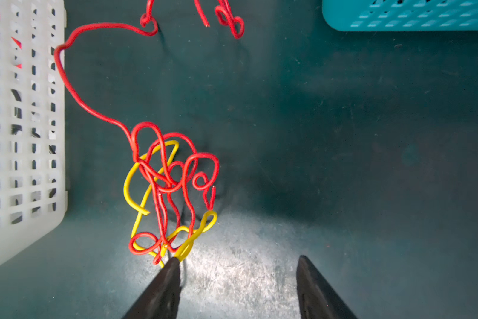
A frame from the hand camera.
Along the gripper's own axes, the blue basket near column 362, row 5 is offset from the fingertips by 0.069 metres to the right, 0.105 metres up and 0.068 metres forward.
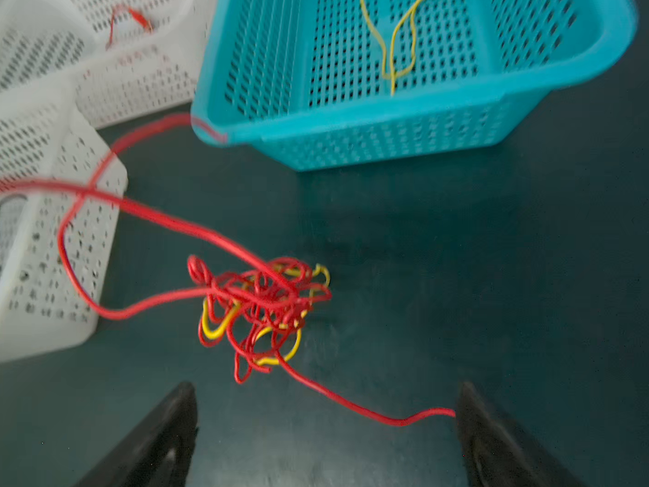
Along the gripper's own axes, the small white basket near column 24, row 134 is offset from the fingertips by 0.336 metres to the left, 0.013 metres up and 0.295 metres forward.
